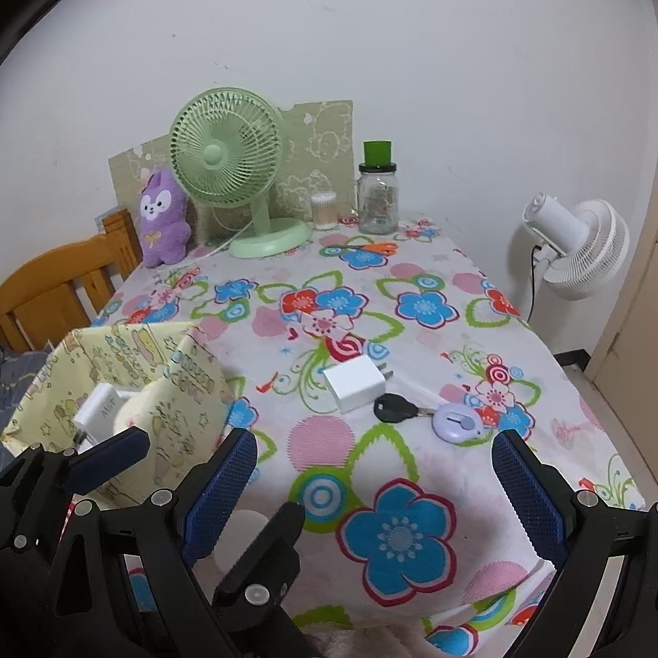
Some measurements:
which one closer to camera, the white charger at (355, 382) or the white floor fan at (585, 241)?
The white charger is in front.
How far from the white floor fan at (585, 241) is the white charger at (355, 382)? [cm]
Approximately 66.8 centimeters.
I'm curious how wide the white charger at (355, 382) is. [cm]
Around 4.9 centimeters across.
